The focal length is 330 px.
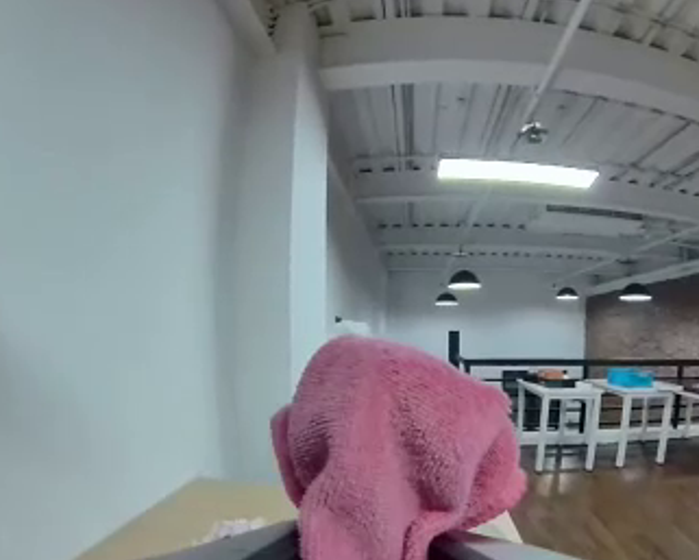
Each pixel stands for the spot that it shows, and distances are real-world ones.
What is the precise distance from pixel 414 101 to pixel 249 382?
2327 millimetres

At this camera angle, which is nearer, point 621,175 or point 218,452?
point 218,452

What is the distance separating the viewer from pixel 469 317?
14.510ft

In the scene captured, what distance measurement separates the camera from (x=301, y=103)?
5.029 feet

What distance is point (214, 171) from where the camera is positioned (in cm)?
128.5

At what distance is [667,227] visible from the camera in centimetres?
312.3

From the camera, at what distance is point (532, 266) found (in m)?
4.41

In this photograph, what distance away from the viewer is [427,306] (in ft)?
14.91

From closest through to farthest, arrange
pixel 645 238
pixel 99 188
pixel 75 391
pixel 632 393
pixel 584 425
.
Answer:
pixel 75 391 → pixel 99 188 → pixel 632 393 → pixel 584 425 → pixel 645 238

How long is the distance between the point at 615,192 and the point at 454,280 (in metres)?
2.22

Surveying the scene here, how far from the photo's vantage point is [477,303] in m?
4.44

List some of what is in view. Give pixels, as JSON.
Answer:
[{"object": "pink cloth", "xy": [386, 487]}]

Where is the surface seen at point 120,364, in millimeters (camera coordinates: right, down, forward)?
(-616, 196, 770)

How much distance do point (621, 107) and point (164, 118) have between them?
113.96 inches

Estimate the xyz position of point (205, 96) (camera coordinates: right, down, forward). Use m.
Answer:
(-0.552, -0.726, 1.217)

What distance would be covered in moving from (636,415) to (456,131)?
11.599ft

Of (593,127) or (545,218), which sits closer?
(593,127)

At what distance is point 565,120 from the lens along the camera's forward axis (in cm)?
233.3
